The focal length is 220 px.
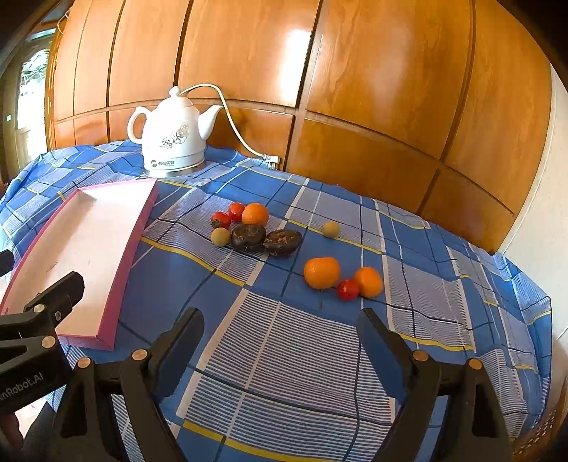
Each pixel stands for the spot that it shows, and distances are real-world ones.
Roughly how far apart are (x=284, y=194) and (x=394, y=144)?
12.08 inches

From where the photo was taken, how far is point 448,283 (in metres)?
0.306

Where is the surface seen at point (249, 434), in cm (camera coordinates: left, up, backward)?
(2.2, -13.6, -11.5)

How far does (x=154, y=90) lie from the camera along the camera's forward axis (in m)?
0.474

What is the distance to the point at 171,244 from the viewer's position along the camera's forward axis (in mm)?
248

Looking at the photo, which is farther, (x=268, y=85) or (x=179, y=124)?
(x=268, y=85)

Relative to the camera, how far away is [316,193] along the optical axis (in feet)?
1.489

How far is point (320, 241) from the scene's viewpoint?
12.87 inches

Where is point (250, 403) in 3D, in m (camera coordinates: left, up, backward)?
(0.022, -0.117, -0.133)

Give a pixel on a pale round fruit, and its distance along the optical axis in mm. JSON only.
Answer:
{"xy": [220, 236], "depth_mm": 263}

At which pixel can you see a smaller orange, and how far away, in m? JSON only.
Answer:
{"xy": [369, 281], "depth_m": 0.242}

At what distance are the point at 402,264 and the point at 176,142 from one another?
47.7cm

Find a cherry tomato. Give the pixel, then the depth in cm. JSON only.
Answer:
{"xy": [348, 289], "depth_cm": 23.4}

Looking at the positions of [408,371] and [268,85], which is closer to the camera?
[408,371]

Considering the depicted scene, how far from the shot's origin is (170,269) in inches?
8.65

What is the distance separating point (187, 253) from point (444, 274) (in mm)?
427

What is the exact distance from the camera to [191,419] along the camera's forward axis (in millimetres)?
114

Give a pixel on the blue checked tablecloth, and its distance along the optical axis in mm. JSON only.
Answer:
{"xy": [284, 355], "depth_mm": 176}

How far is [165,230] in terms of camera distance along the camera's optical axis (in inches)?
10.56

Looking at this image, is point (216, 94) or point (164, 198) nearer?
point (164, 198)

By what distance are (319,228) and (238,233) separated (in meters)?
0.146
